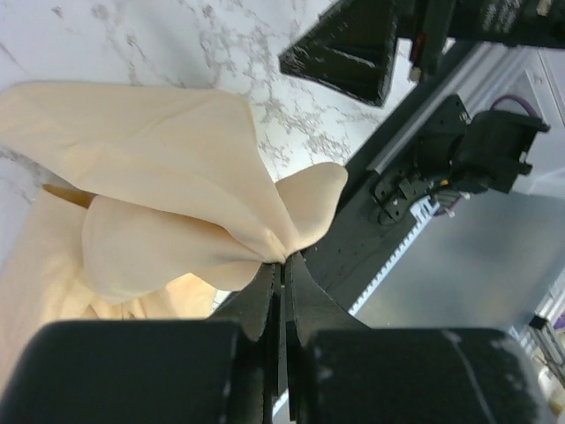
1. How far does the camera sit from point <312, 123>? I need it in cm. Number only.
41.1
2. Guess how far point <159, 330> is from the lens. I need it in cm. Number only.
3.4
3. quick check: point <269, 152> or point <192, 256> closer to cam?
point <192, 256>
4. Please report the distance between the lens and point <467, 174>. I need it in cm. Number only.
38.2
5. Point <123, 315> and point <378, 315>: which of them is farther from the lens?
point <378, 315>
